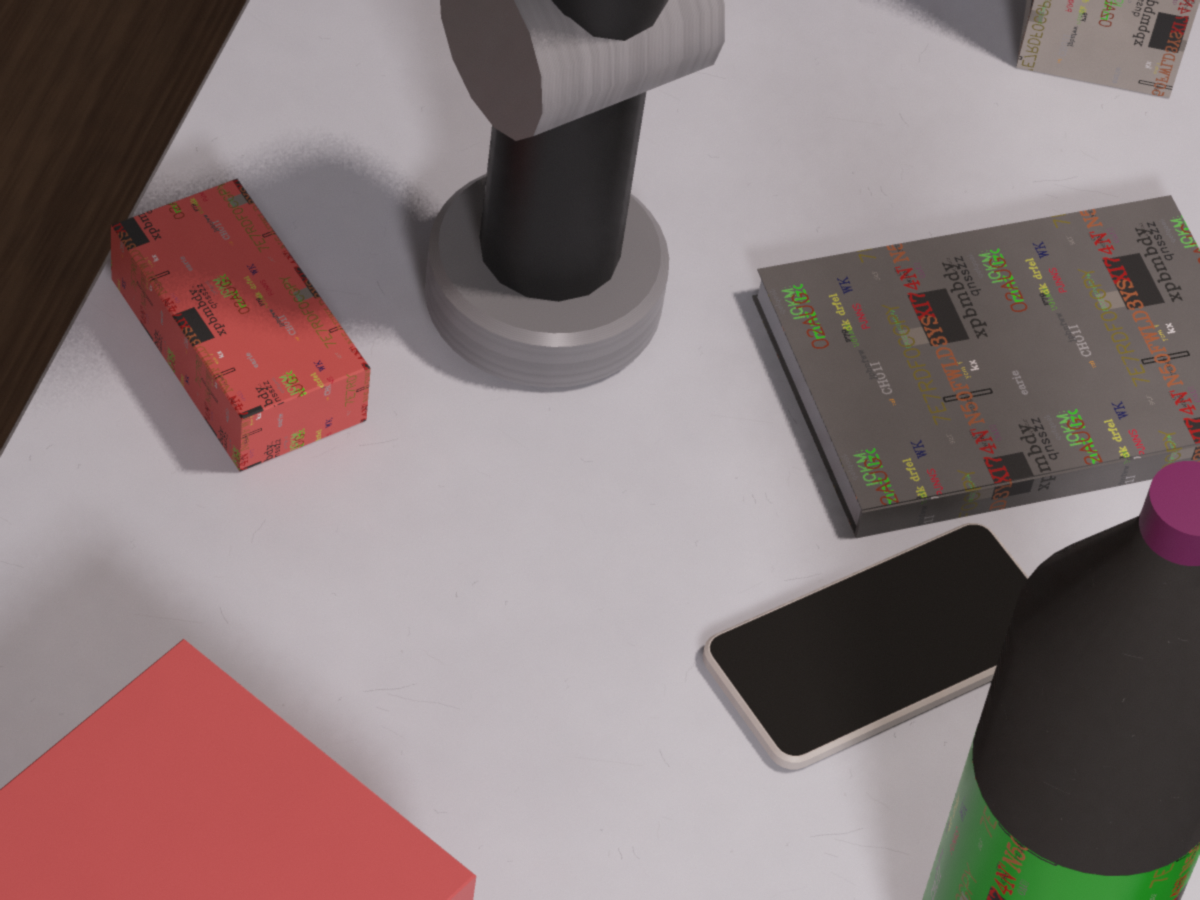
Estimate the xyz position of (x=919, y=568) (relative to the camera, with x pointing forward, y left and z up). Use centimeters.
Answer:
(155.1, -13.1, -4.9)

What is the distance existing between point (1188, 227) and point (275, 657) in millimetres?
472

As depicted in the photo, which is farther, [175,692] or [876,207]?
[876,207]

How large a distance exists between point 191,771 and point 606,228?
32.4 centimetres

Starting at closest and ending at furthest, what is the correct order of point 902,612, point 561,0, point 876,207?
point 561,0 < point 902,612 < point 876,207

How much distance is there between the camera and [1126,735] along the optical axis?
1.231 m

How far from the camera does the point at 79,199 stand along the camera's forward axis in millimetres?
2850

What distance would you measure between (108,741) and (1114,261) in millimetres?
527

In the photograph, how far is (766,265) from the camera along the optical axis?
1.655m

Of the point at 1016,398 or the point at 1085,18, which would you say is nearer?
the point at 1016,398

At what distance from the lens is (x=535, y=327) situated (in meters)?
1.575

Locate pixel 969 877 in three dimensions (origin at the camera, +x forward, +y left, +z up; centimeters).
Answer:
(133.8, -13.1, -15.1)

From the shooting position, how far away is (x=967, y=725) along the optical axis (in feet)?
4.971

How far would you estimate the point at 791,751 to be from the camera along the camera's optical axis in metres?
1.489

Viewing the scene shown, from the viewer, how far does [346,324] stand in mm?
1611

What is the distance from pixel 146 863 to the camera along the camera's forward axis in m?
1.335

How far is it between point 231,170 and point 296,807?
1.301 ft
